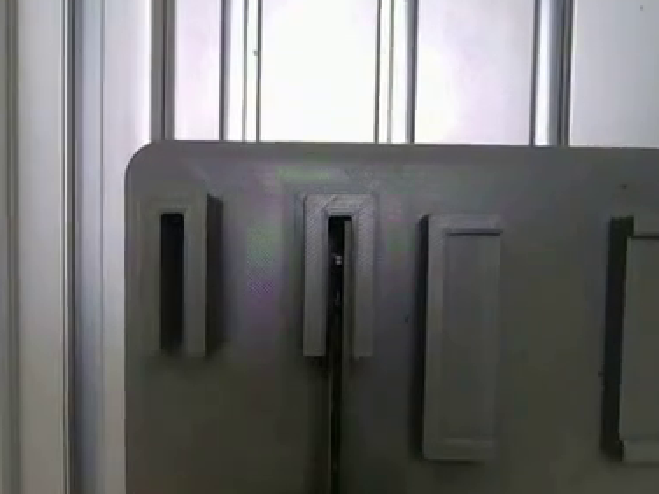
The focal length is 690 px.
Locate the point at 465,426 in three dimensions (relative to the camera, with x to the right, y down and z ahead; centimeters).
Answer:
(3.2, 4.3, 16.2)

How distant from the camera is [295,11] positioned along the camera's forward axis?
0.181 m

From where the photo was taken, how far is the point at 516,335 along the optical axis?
169 mm

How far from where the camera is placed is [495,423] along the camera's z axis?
16.8cm

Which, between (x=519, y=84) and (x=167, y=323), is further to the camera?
(x=519, y=84)

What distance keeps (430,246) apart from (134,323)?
0.245ft

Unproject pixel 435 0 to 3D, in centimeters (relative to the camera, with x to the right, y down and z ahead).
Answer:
(2.7, -6.2, 18.2)

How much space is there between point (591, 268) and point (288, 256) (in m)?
0.074

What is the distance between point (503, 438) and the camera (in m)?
0.168

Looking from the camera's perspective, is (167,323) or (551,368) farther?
(551,368)

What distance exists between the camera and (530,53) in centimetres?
18.3

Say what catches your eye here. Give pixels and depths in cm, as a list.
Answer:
- gray holder (233, 466): 16.6 cm

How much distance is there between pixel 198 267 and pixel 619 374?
0.339 feet

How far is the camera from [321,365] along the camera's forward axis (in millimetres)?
167

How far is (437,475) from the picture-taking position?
0.550 feet

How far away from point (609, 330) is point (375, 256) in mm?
60

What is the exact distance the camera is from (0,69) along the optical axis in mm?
178
